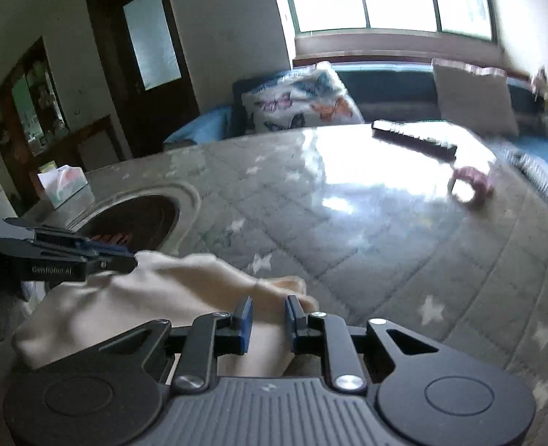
- Distance, the tissue box at (x=64, y=185) to the garment at (x=141, y=302)? Tell me briefly.
- My estimate is 587 mm.
- Can you tell how far pixel (x=281, y=246) is from the camera? Tell me briefly.
- Pixel (x=281, y=246) sits about 254 mm away.
- The tissue box at (x=64, y=185) or the garment at (x=141, y=302): which one is farther away from the camera? Tell me briefly.
- The tissue box is the farther one.
- Which is the closer of the two, pixel (x=208, y=115) or pixel (x=339, y=415)? Tell me briefly.
- That's pixel (x=339, y=415).
- How far away does pixel (x=383, y=258) sit from the point where this was shot? Tell me briefly.
- Looks like 216 mm.
- Hey, which is nearer the camera, pixel (x=343, y=82) or pixel (x=232, y=437)? Tell me briefly.
- That's pixel (x=232, y=437).
